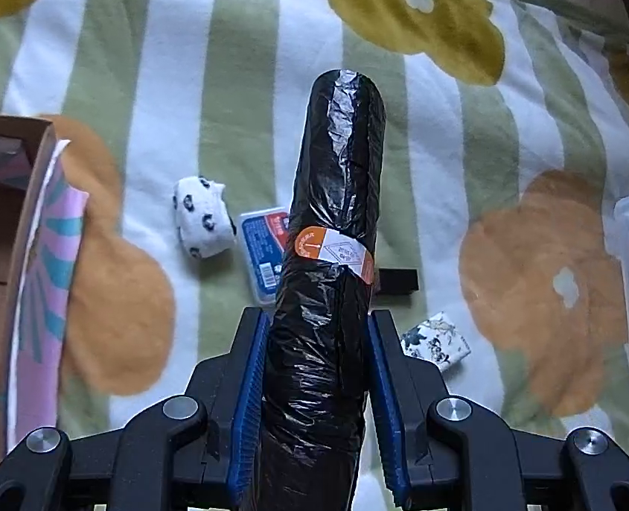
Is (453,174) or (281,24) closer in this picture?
(281,24)

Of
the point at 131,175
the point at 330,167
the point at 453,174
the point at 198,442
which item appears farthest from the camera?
the point at 453,174

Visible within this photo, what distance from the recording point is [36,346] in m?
0.261

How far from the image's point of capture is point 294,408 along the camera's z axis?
0.108 m

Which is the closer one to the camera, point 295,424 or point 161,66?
point 295,424

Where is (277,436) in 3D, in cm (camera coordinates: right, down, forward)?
(-0.9, 4.5, 10.7)

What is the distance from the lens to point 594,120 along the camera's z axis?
19.34 inches

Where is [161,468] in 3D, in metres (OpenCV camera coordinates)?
(-0.025, 0.036, 0.067)

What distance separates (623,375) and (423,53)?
446 millimetres

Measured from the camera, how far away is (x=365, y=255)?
0.417ft

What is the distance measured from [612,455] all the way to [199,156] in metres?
0.386

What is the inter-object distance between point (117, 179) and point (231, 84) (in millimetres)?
141

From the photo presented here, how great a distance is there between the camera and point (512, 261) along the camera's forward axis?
46.0cm

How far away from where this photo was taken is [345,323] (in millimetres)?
117

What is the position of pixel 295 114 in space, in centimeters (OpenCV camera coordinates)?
(-1.9, -13.4, 42.4)

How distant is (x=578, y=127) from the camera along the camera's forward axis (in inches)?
18.95

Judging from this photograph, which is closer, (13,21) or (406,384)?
(406,384)

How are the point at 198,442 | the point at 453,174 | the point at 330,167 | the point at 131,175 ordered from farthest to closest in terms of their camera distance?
the point at 453,174 → the point at 131,175 → the point at 330,167 → the point at 198,442

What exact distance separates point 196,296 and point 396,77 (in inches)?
11.59

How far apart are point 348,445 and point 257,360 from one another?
0.107ft

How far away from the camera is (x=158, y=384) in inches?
12.71

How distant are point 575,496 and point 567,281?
0.463 m

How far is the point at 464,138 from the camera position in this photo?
1.499 feet
